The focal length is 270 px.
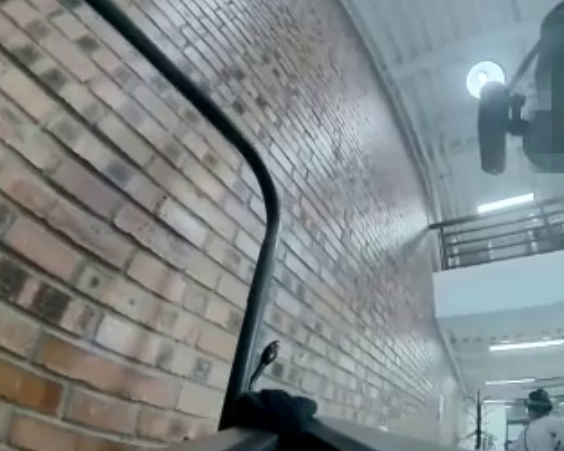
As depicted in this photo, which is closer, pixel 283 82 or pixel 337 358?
pixel 337 358

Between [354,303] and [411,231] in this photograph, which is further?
[411,231]

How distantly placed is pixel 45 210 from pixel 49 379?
0.250 metres

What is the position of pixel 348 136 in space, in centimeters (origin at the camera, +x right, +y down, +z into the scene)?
(39.1, -54.1, 160.0)

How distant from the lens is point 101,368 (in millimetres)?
344

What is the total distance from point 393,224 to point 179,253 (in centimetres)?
182.8

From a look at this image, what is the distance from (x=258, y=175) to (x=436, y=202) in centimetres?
543.6

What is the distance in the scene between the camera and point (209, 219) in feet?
2.004

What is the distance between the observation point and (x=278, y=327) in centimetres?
69.2

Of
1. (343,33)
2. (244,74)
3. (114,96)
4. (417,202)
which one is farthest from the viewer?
(417,202)

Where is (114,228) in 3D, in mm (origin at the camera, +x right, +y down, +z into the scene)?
(-287, -3, 433)

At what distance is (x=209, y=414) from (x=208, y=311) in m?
0.214

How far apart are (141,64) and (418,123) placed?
5073 mm

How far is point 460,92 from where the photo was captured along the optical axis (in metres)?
3.997

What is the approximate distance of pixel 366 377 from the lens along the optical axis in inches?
41.55

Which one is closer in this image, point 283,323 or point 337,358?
point 283,323

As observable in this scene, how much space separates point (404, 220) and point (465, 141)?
137.30 inches

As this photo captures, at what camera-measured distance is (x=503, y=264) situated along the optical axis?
9.639 feet

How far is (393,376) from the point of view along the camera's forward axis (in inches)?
53.18

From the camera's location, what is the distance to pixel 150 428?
0.362m

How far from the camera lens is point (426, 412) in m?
1.925

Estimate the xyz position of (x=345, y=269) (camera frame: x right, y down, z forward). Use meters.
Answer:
(0.266, 0.183, 1.114)

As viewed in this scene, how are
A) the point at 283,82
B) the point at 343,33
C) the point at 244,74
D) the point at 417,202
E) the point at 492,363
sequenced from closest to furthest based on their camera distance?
the point at 244,74 → the point at 283,82 → the point at 343,33 → the point at 417,202 → the point at 492,363
